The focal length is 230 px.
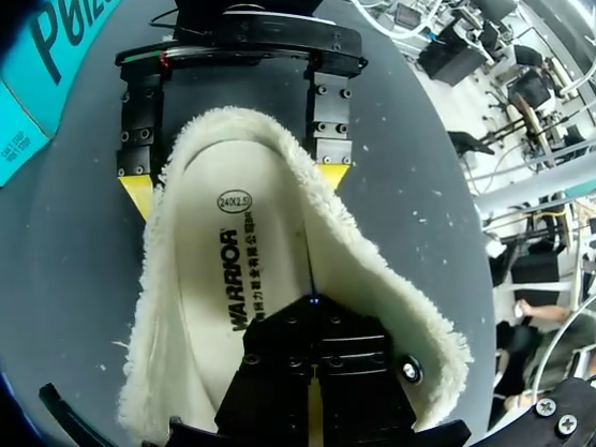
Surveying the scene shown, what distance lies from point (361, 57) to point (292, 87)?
0.084 metres

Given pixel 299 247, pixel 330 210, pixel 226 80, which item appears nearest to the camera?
pixel 330 210

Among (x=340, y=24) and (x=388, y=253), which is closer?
(x=388, y=253)

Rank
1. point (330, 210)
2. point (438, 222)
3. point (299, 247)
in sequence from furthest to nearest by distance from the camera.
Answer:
point (438, 222) > point (299, 247) > point (330, 210)

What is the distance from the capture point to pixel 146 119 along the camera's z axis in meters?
0.081

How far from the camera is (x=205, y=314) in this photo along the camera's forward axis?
0.100 metres

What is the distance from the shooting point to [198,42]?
0.239 feet

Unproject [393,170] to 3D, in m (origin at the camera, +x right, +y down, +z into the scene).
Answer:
(0.081, -0.045, 0.177)

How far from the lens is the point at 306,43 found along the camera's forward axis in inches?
3.22

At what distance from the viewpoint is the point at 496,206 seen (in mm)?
671

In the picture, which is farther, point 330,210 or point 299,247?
point 299,247

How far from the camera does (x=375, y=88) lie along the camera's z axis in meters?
0.196

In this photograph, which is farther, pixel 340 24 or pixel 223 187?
pixel 340 24

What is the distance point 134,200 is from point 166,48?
7.8cm

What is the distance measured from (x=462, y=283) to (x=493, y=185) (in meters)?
1.723

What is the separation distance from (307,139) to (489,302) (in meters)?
0.285

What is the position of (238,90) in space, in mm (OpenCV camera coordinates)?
(-48, -102, 150)

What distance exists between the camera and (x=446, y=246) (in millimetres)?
181

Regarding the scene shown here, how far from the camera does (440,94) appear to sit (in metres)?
1.524

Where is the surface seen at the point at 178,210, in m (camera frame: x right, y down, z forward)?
(-0.059, -0.006, 0.100)

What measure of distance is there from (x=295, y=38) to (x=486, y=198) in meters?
1.001

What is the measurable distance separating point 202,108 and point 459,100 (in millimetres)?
2611

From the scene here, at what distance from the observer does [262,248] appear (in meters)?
0.110
